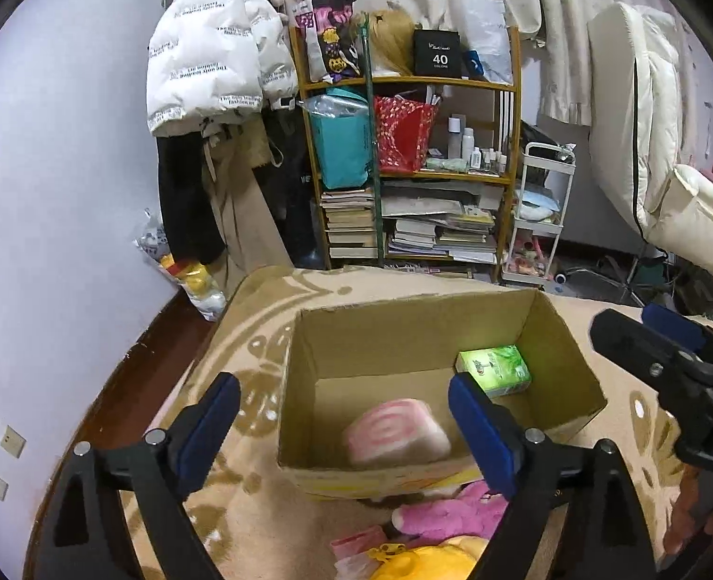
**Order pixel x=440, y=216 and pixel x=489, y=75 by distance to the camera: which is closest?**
pixel x=489, y=75

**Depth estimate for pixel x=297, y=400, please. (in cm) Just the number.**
21.9

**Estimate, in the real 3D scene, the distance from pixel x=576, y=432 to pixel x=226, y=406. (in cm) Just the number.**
25.1

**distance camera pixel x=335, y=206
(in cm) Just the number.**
96.9

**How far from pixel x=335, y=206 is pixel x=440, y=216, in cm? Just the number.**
37.6

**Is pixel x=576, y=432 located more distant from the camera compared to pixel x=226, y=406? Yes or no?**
yes

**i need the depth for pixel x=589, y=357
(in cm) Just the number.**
30.7

